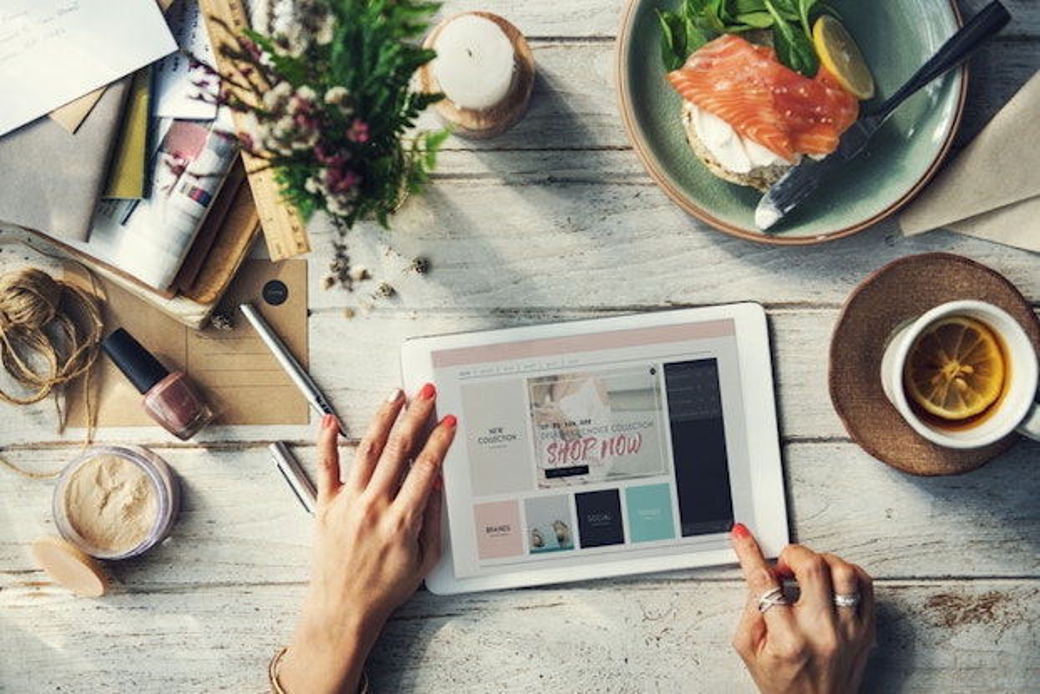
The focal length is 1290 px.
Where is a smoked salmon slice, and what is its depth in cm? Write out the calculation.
Position in the image: (766, 97)
Edges: (686, 64), (845, 129)
Span in the image = √((845 − 686)² + (129 − 64)²) = 172 px
True span ≈ 10.1 cm
Depth = focal length × true span / span in the image = 1290 × 10.1 / 172 = 75.8 cm
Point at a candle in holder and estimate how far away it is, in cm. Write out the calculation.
Position in the image: (479, 74)
Edges: (469, 12), (489, 136)
Span in the image = √((489 − 469)² + (136 − 12)²) = 126 px
True span ≈ 7.4 cm
Depth = focal length × true span / span in the image = 1290 × 7.4 / 126 = 75.8 cm
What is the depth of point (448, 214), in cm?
83.2
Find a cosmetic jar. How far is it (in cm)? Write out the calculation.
Position in the image: (116, 502)
Edges: (54, 514), (179, 489)
Span in the image = √((179 − 54)² + (514 − 489)²) = 127 px
True span ≈ 8.3 cm
Depth = focal length × true span / span in the image = 1290 × 8.3 / 127 = 84.3 cm
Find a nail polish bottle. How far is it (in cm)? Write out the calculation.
Position in the image: (159, 387)
Edges: (109, 335), (199, 428)
Span in the image = √((199 − 109)² + (428 − 335)²) = 129 px
True span ≈ 8.3 cm
Depth = focal length × true span / span in the image = 1290 × 8.3 / 129 = 83.0 cm
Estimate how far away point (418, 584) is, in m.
0.835
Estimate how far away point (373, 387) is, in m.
0.842
